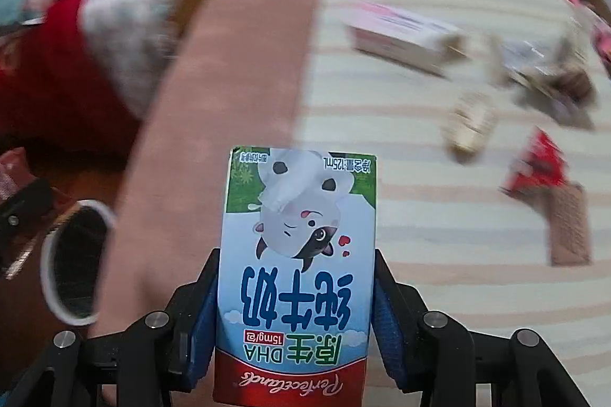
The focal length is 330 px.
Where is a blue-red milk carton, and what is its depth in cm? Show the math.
Location: (296, 261)
Edges: (218, 275), (372, 284)
Size in the image = √((372 − 218)² + (284 − 275)²) = 154 px
Actual size ≈ 4.7 cm
Distance = focal length × actual size ÷ size in the image = 330 × 4.7 ÷ 154 = 10.1 cm
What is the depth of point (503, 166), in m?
0.240
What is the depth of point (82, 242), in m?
0.613
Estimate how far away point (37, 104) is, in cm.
66.5
